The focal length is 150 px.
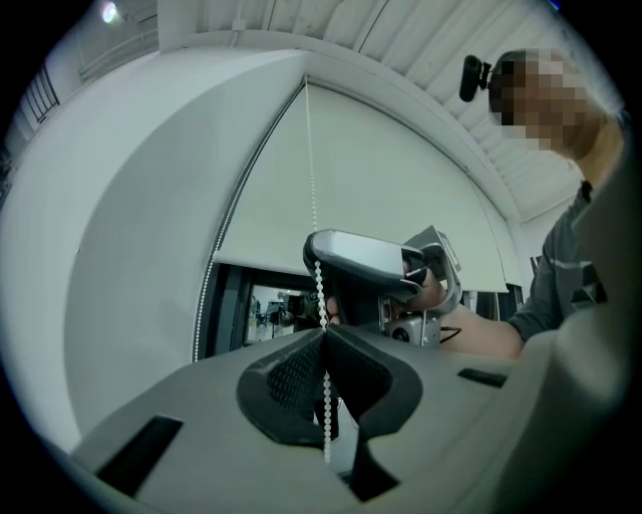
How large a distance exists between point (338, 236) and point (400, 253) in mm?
60

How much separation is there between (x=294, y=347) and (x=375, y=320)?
0.102 m

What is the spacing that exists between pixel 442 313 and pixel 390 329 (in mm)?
60

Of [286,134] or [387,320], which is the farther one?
[286,134]

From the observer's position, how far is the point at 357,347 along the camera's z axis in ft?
0.229

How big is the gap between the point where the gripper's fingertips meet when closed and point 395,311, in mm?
92

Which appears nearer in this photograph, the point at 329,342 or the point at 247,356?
the point at 247,356

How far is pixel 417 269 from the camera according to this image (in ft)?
0.439

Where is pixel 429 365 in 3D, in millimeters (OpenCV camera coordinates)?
(45, 45, 46)

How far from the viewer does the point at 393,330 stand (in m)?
0.138

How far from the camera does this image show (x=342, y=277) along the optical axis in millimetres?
133

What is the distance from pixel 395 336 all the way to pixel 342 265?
9.8 centimetres

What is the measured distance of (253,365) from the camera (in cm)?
5.2

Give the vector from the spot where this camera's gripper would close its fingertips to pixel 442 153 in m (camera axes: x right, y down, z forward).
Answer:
(1.006, -0.910, 0.801)

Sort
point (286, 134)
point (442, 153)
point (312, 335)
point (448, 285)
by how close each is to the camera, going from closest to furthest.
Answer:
point (312, 335) < point (448, 285) < point (286, 134) < point (442, 153)

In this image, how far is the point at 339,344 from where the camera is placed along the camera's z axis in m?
0.083

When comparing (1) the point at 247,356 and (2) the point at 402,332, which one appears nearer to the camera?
(1) the point at 247,356

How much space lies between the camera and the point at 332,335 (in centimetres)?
9.1

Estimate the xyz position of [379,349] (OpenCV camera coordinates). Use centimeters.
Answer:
(2.9, 4.6, 6.5)

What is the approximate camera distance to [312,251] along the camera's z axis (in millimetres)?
112

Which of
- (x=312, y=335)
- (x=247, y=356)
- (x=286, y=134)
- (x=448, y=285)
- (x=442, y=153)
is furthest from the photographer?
(x=442, y=153)

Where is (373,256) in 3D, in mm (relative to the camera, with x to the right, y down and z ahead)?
(43, 1, 120)

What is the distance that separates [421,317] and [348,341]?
0.103 meters

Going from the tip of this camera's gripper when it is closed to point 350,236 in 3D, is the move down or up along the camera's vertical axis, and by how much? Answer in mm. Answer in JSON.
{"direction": "up", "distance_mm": 69}

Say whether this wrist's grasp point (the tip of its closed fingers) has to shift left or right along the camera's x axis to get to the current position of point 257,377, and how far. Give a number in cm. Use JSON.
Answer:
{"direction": "left", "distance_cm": 3.2}

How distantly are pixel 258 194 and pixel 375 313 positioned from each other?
0.310m

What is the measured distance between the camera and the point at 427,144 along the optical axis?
0.832 meters
